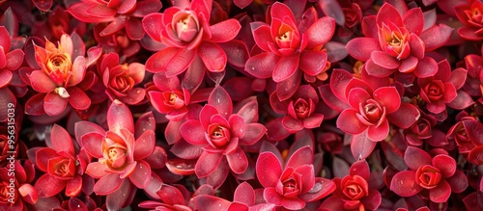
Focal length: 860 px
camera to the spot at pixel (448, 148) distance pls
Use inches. I'd estimate 20.0 in.
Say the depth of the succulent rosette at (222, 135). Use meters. Approximately 0.493 m.
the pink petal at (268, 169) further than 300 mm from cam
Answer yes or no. yes
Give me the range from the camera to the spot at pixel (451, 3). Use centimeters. I'd estimate 51.9 cm.
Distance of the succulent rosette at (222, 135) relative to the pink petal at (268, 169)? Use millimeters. I get 32 mm.
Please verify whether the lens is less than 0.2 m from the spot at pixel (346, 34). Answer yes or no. no
